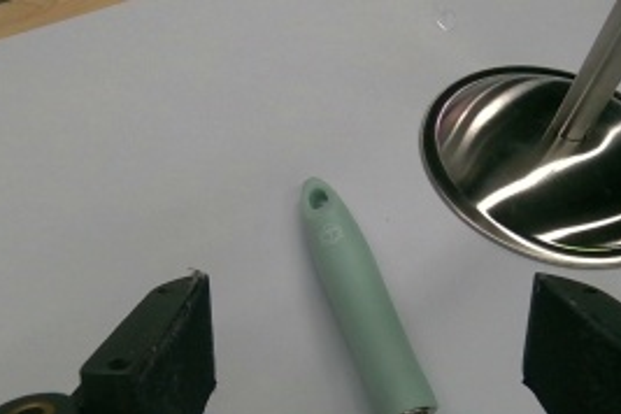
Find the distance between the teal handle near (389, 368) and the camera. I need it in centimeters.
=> 18.2 cm.
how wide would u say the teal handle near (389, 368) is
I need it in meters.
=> 0.022 m.
